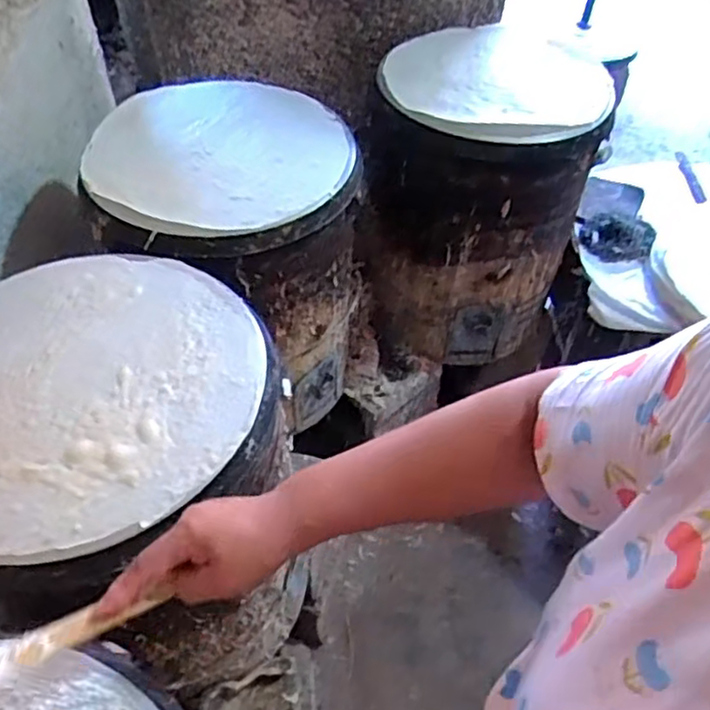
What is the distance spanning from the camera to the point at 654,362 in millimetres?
349

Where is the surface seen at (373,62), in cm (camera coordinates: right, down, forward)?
(3.7, -57.9, 130.2)

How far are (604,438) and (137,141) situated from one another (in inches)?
31.06

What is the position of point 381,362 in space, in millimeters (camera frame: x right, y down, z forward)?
(51, 14, 1268)

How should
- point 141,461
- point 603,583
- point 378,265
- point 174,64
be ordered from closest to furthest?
point 603,583 < point 141,461 < point 378,265 < point 174,64

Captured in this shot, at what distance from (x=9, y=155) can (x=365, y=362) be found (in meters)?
0.684

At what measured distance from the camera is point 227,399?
64.0 cm

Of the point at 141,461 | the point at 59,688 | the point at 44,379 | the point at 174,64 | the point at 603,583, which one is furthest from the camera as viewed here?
the point at 174,64

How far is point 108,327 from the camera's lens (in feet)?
2.320

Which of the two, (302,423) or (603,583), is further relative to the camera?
(302,423)

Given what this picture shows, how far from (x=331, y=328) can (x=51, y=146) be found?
1.840ft

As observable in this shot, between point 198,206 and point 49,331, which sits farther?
point 198,206

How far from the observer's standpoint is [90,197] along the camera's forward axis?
0.878m

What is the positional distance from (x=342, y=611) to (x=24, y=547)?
94.2 cm

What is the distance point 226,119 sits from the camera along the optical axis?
0.943 m

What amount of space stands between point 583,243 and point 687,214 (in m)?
0.204

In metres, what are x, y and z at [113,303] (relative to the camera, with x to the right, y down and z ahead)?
(-0.268, -0.058, 0.731)

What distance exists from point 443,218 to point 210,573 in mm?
731

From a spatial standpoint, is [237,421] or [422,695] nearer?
[237,421]

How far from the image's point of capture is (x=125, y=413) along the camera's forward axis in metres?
0.628

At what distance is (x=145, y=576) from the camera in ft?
1.504

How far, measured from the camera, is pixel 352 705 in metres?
1.269

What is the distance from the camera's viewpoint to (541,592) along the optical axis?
138.4 cm
